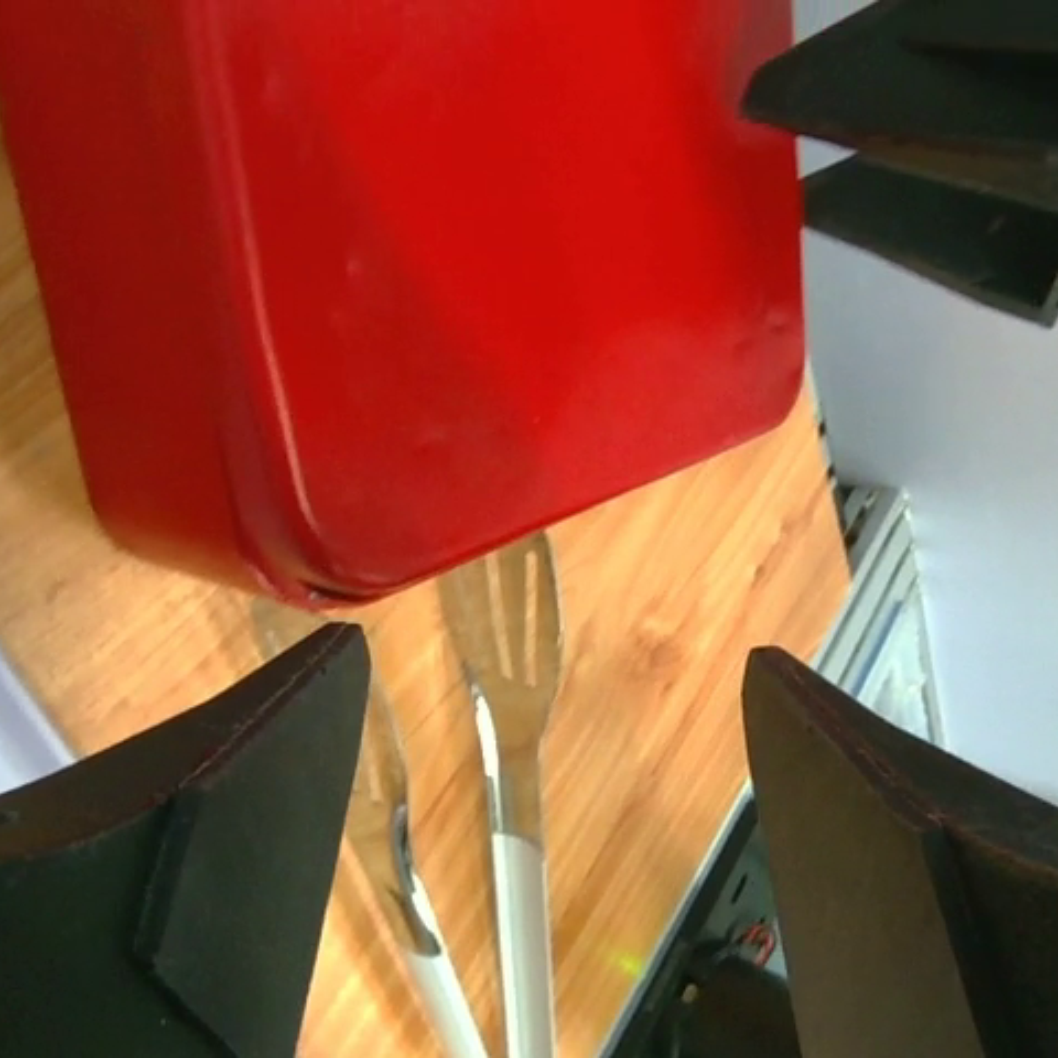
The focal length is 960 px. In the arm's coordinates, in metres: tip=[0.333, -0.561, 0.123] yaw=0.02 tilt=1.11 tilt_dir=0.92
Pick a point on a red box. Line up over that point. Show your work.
Red box: at (413, 219)
Spot straight below the gripper: (193, 586)
Offset right in the image ≈ -0.001 m
Offset up in the image ≈ 0.071 m
Image right, in the arm's axes = (cos(yaw), sin(yaw)) = (cos(0.02), sin(0.02)) = (1.000, 0.020)
Image up, in the arm's axes = (-sin(yaw), cos(yaw)) = (-0.020, 1.000)
Move = offset right · image right + offset up · image up = -0.001 · (1.000, 0.020) + 0.071 · (-0.020, 1.000) = (-0.002, 0.071) m
New position = tip + move = (0.333, -0.561) + (-0.002, 0.071) = (0.331, -0.490) m
Length of the move = √((-0.002)² + 0.071²) = 0.071 m
Lined up to begin with (within 0.02 m)? 0.071 ≥ 0.02, so no
